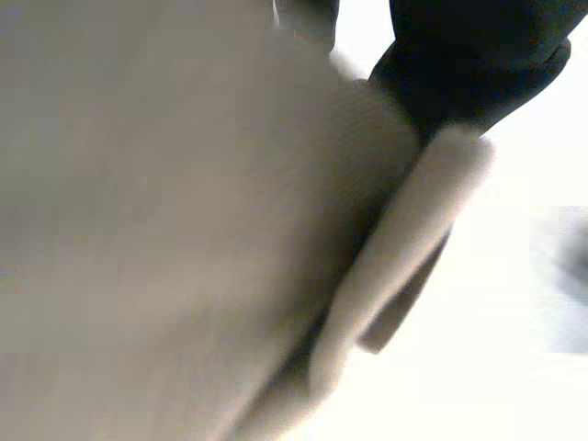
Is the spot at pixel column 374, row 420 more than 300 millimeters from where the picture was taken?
Yes.
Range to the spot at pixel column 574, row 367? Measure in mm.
Roughly 695 millimeters.
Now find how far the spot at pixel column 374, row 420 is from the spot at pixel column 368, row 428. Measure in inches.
Roughly 0.8 inches.
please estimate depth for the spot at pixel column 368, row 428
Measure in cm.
Roughly 70.5 centimeters.
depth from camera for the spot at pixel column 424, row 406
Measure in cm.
Roughly 77.1 centimeters.
